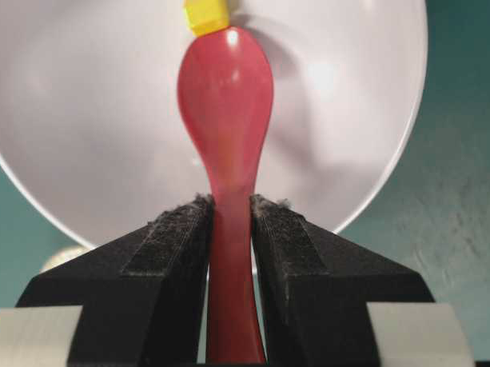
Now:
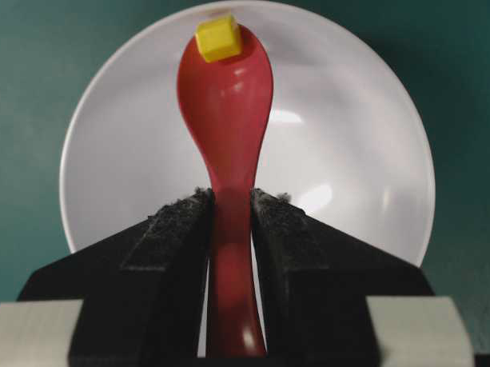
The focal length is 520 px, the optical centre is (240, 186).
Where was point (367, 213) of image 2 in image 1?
[342, 80]
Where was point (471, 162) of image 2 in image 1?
[471, 10]
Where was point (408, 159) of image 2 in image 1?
[394, 13]
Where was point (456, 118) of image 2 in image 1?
out of view
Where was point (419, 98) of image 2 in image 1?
out of view
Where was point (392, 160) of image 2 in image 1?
[376, 14]
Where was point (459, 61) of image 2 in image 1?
out of view
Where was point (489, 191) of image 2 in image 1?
[489, 46]
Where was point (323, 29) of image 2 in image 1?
out of view
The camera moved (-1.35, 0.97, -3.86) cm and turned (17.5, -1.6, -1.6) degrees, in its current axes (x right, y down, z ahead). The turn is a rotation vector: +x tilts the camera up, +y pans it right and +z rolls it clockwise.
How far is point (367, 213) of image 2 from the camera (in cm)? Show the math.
Match in image 1: (342, 80)
Lens distortion: small
Corrected for the turn = (342, 80) rotated by (-17.5, 1.6, 1.6) degrees = (356, 243)
Shift in y = 243 - 213 = 30 px
Pixels from centre = 243 - 186 = 57 px
Depth = (focal length * move down - pixels from centre * move ahead) / shift = (520 * 0.97 - 57 * (-3.86)) / 30 = (504.4 - (-220.02)) / 30 = 724.42 / 30 = 24.1 cm
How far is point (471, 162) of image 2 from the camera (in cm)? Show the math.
Match in image 1: (471, 10)
Lens distortion: small
Corrected for the turn = (471, 10) rotated by (-17.5, 1.6, 1.6) degrees = (479, 180)
Shift in y = 180 - 162 = 18 px
Pixels from centre = 180 - 186 = -6 px
Depth = (focal length * move down - pixels from centre * move ahead) / shift = (520 * 0.97 - (-6) * (-3.86)) / 18 = (504.4 - 23.16) / 18 = 481.24 / 18 = 26.7 cm
